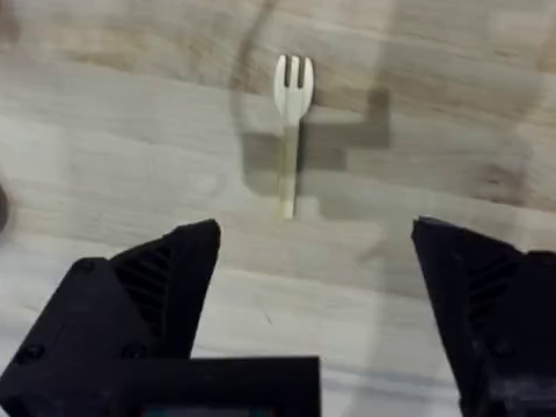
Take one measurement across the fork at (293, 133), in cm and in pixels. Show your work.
Actual span ~ 11.2 cm
Opposite edges: (293, 56), (293, 216)
Span in pixels = 216 - 56 = 160 px
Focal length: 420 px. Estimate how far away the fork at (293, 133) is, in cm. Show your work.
Depth = focal length * actual span / span in pixels = 420 * 11.2 / 160 = 29.4 cm
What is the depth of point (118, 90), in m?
0.284
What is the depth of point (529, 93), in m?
0.271
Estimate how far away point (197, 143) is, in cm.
29.6
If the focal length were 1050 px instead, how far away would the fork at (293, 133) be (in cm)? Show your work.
Depth = focal length * actual span / span in pixels = 1050 * 11.2 / 160 = 73.5 cm
